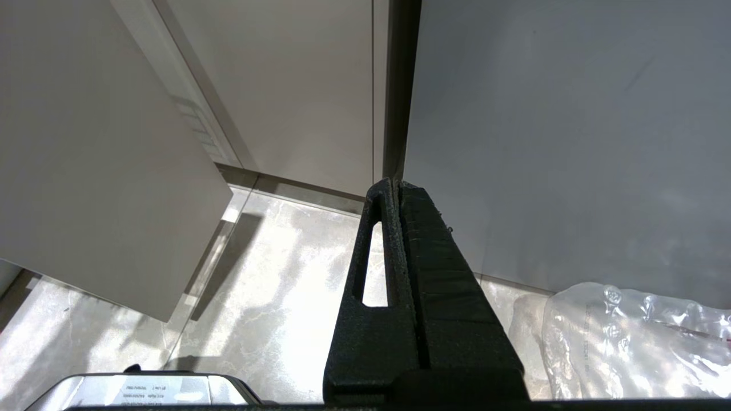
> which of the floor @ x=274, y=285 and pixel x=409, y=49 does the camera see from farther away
the floor @ x=274, y=285
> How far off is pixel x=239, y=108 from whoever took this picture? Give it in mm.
699 millimetres
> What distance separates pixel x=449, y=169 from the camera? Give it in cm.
54.6 centimetres
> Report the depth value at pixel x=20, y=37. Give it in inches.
13.9 inches
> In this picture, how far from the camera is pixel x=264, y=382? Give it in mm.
797 millimetres
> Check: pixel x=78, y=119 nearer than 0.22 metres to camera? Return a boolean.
false
